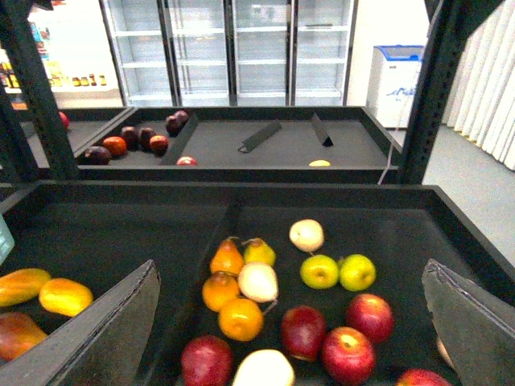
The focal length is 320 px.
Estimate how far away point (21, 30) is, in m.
0.76
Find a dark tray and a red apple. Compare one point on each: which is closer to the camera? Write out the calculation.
Dark tray: at (405, 232), depth ~ 80.8 cm
Red apple: at (302, 325), depth ~ 52.1 cm
Compare the depths: 52.1 < 80.8
Closer to the camera: red apple
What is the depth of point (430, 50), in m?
0.72
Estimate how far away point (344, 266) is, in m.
0.66
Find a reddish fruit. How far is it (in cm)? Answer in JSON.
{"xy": [368, 313], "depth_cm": 53.8}
